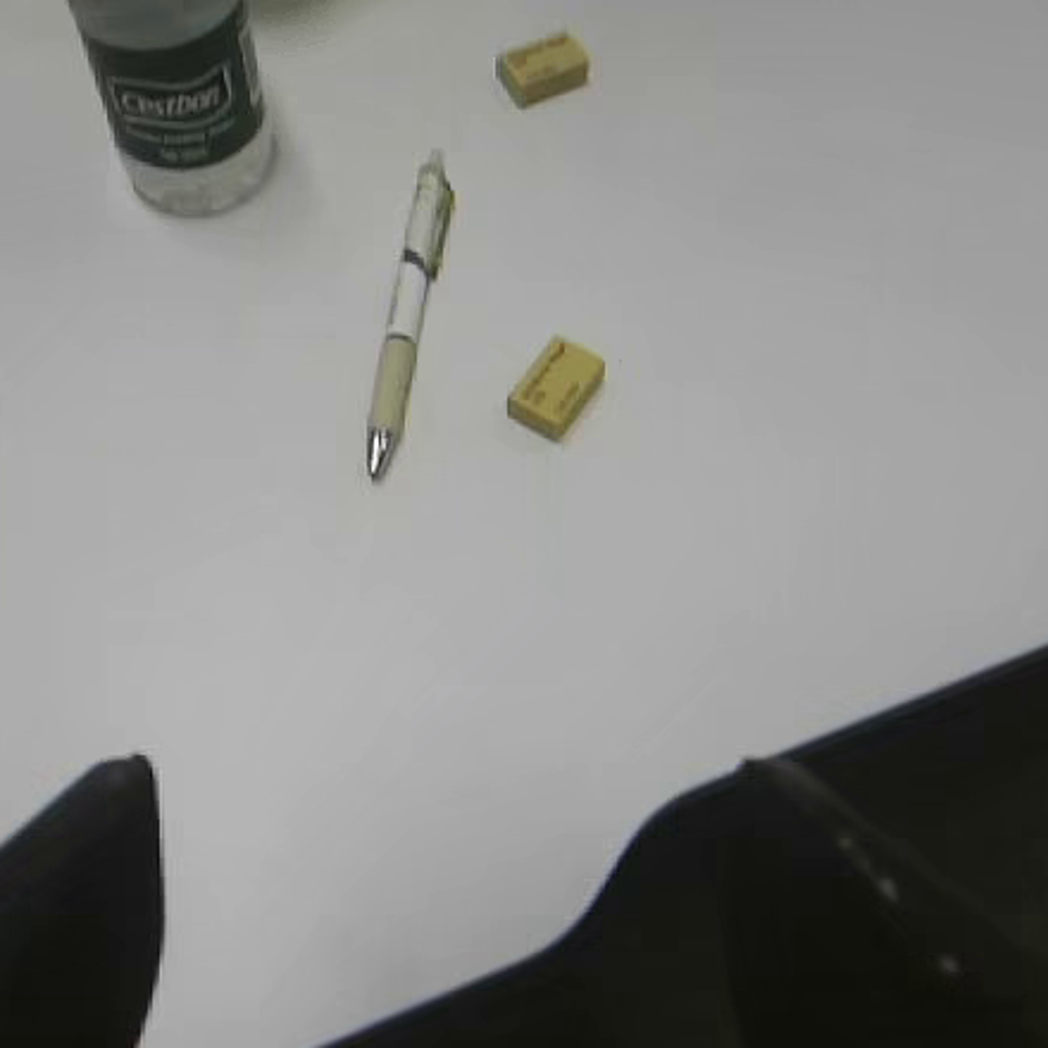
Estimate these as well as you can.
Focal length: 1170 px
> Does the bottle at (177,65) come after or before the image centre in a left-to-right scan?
before
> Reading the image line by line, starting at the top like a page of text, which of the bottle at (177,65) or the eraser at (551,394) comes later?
the eraser
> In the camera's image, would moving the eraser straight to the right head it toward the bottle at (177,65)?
no
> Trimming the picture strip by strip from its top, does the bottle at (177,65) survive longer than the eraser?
no
